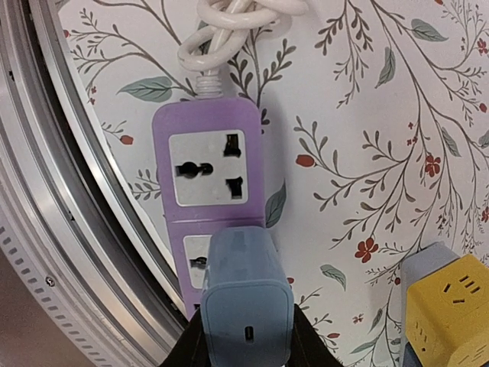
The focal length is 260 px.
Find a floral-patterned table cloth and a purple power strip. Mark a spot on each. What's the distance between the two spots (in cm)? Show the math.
Floral-patterned table cloth: at (369, 91), depth ≈ 13.2 cm
Purple power strip: at (223, 114), depth ≈ 10.8 cm
Gap in the image plane ≈ 8.4 cm
Depth gap = 13.2 - 10.8 = 2.4 cm
Total distance = √(gap in the image plane² + depth gap²) = √(8.4² + 2.4²) = 8.7 cm
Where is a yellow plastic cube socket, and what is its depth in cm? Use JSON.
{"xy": [447, 310], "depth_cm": 10.6}
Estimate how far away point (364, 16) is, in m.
0.119
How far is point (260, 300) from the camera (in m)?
0.068
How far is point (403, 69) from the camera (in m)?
0.127
